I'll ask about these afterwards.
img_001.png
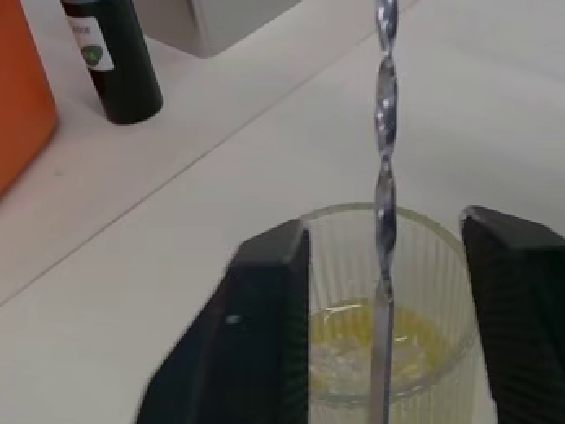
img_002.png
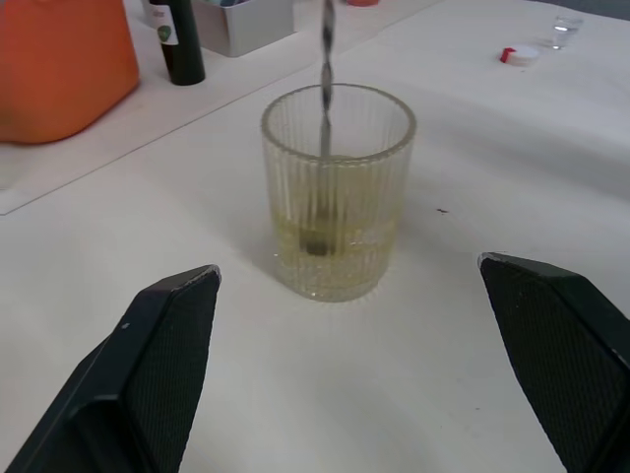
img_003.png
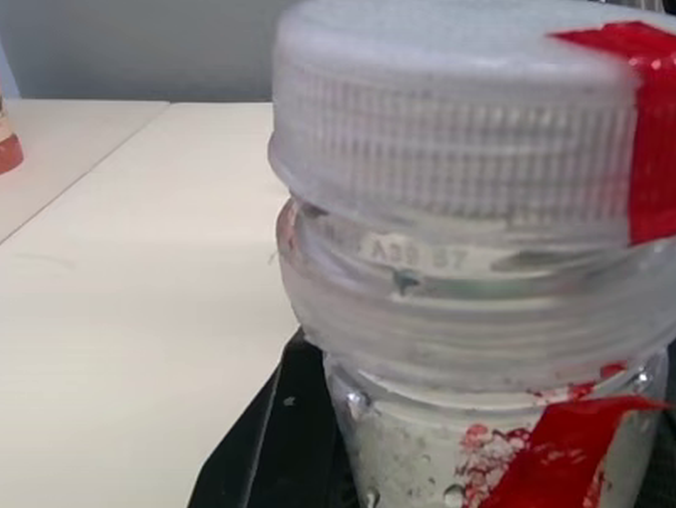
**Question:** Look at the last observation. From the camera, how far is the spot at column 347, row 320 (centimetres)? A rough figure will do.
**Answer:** Roughly 6 cm.

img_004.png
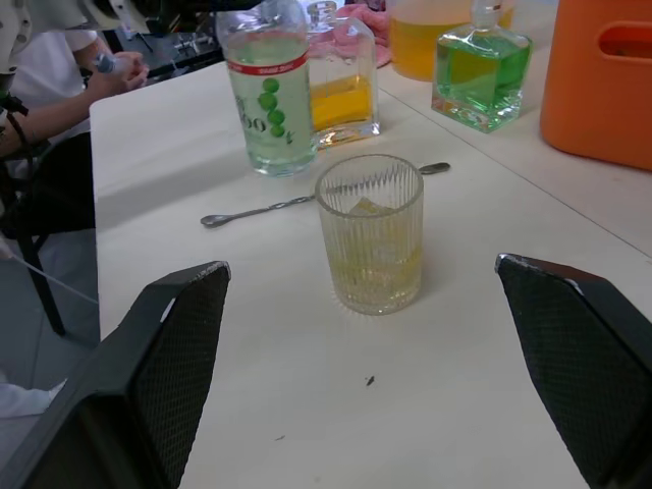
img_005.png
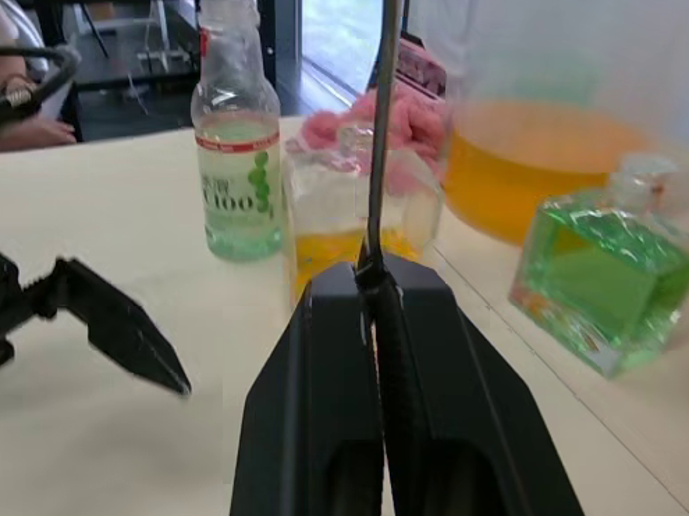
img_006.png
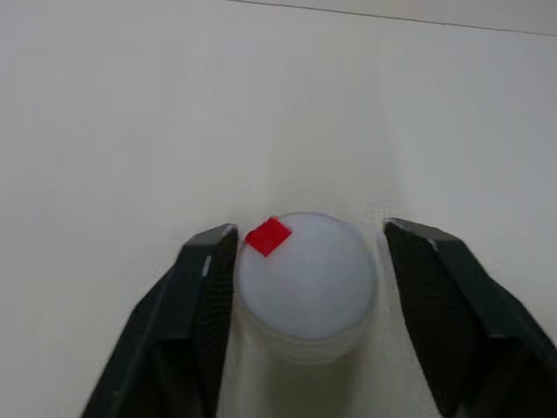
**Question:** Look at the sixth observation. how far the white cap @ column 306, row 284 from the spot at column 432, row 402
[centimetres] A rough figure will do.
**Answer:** I get 4 cm.

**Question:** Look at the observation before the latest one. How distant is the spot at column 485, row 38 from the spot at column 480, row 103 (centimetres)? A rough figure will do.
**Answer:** Best guess: 5 cm.

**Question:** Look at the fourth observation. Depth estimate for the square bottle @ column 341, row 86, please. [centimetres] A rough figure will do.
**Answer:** I'd estimate 43 cm.

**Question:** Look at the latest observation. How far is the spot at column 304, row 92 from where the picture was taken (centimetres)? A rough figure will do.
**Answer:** It's roughly 16 cm from the lens.

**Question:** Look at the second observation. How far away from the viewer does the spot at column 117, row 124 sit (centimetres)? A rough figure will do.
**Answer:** The depth is 35 cm.

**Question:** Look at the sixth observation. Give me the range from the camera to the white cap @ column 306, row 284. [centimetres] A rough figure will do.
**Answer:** I'd estimate 8 cm.

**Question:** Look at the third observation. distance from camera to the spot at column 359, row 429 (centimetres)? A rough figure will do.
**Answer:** 6 cm, roughly.

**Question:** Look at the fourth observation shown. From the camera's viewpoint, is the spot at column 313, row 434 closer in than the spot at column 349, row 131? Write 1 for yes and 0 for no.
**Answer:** 1

